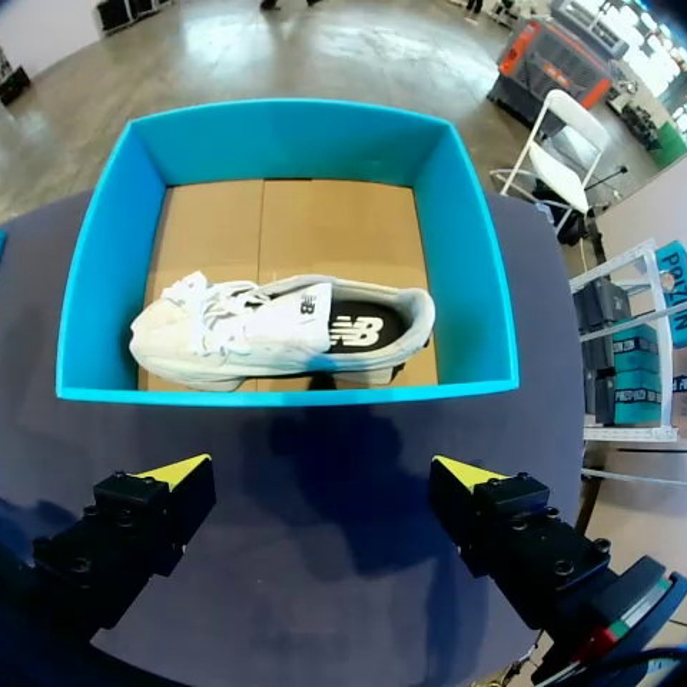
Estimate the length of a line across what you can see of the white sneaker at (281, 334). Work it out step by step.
True size ~ 7.6 cm
Endpoints: (280, 376), (283, 281)
Apparent size = sqrt((283 - 280)**2 + (376 - 281)**2) = 95 px
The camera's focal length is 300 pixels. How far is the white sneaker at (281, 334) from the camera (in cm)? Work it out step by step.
Distance from the camera = focal length * true size / apparent size = 300 * 7.6 / 95 = 24.0 cm
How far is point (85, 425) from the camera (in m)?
0.289
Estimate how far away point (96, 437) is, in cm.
28.9
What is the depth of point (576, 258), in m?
1.433
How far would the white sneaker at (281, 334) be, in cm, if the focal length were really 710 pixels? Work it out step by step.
Distance from the camera = focal length * true size / apparent size = 710 * 7.6 / 95 = 56.8 cm
